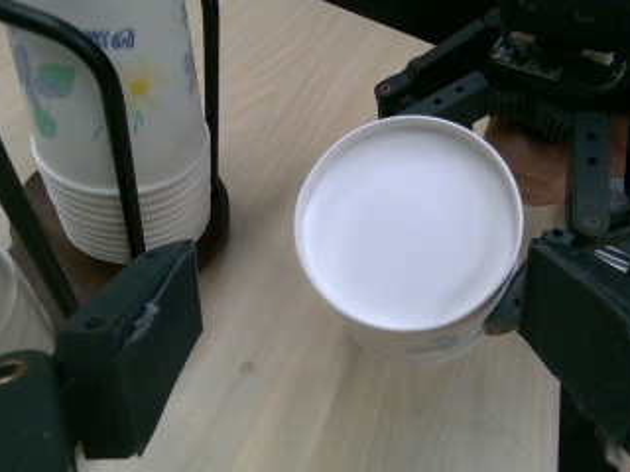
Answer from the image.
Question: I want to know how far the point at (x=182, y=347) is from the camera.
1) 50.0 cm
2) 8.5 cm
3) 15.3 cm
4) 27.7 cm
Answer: 2

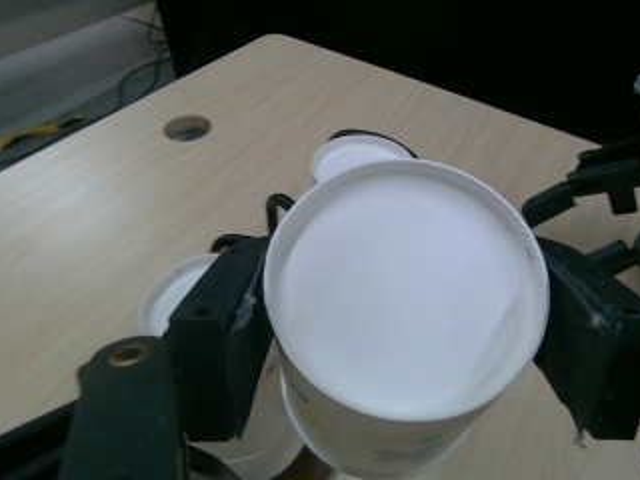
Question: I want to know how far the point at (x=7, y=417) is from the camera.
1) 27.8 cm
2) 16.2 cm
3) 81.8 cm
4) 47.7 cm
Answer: 1

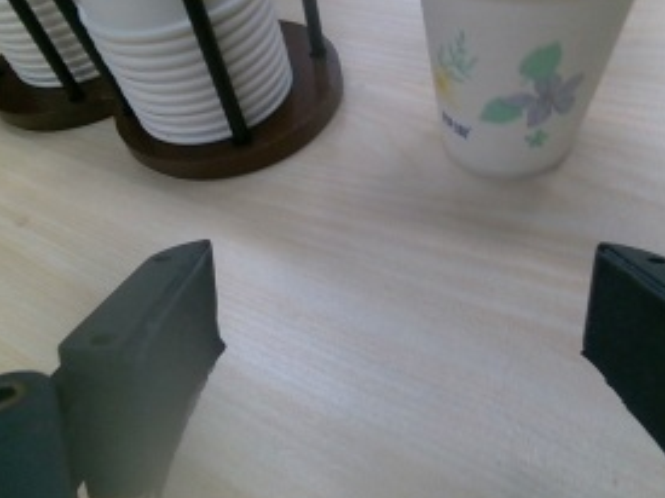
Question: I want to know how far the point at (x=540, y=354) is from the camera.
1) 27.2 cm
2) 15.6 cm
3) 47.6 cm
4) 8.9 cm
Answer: 2

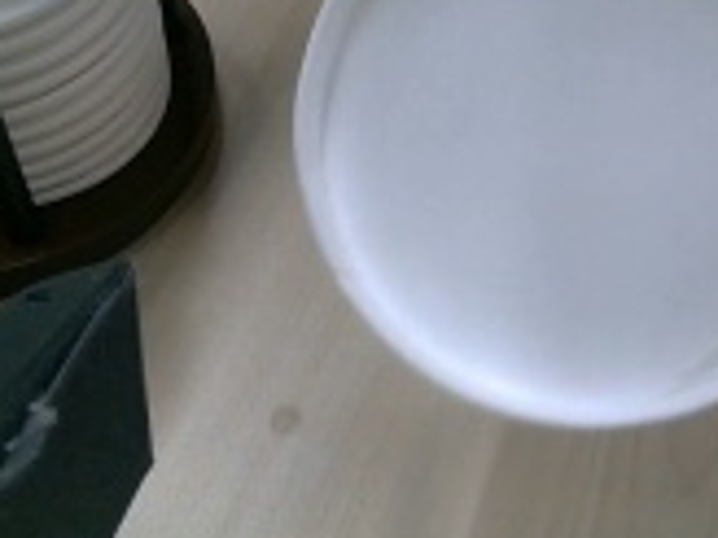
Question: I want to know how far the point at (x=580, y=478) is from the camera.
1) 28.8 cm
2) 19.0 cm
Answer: 2

